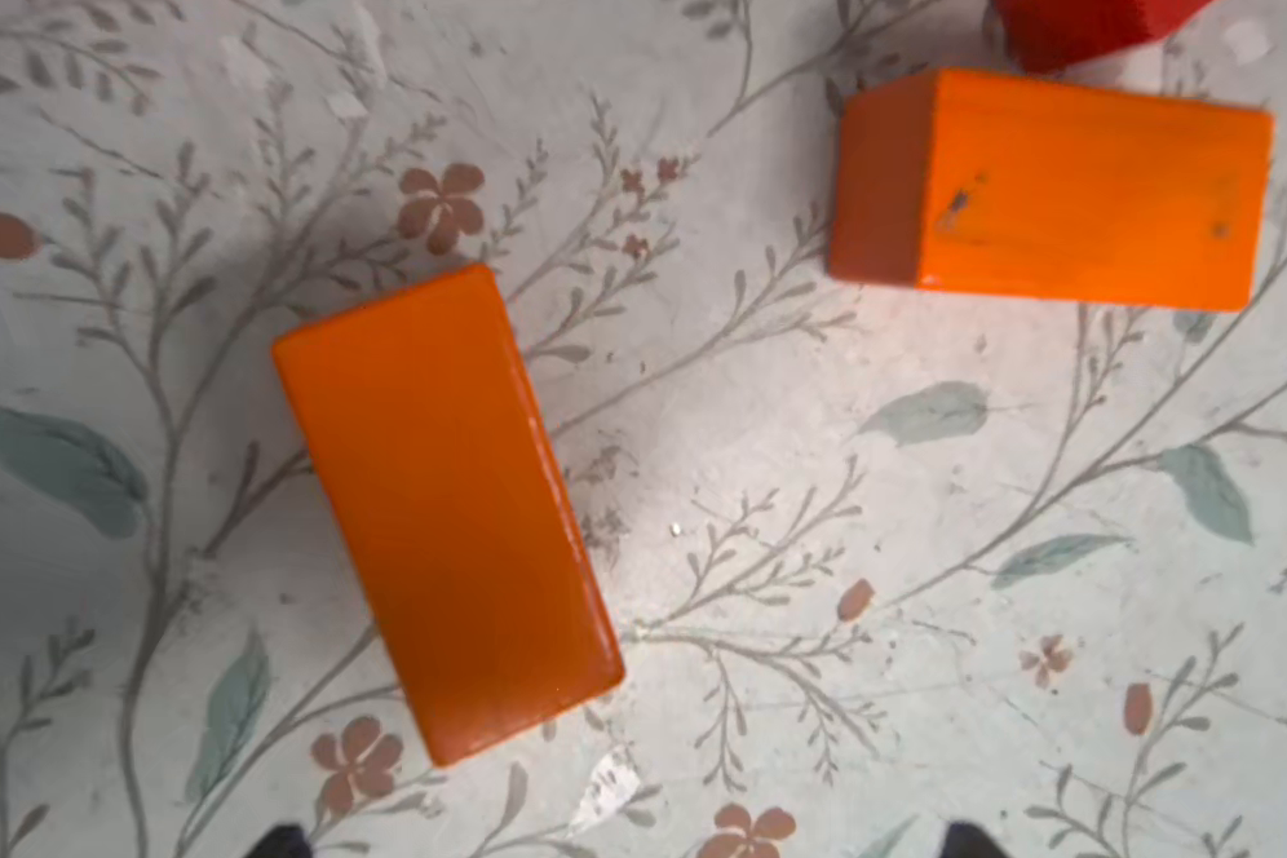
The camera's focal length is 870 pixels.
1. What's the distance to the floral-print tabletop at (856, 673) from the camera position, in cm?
Approximately 16.2 cm
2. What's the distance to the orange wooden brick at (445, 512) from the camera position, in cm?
Approximately 11.2 cm
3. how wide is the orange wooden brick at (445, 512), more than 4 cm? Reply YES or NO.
NO
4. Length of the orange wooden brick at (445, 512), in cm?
Approximately 5.8 cm
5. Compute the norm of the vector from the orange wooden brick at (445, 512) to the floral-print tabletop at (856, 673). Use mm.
Approximately 91 mm
